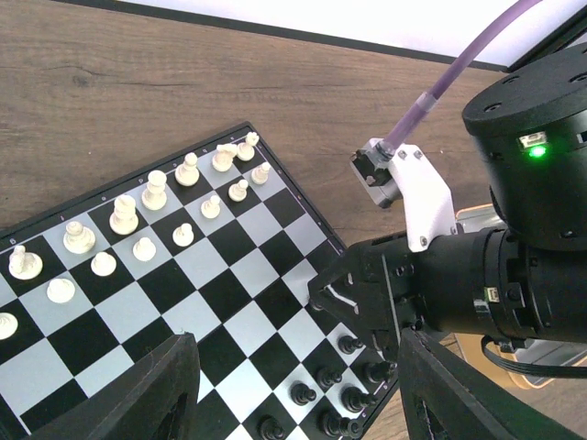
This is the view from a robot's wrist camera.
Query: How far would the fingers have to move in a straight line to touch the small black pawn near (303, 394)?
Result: 19.9 centimetres
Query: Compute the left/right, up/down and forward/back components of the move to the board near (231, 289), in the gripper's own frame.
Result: left by 5.3 centimetres / down by 9.8 centimetres / forward by 16.8 centimetres
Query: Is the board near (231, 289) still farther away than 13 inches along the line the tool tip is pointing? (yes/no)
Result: no
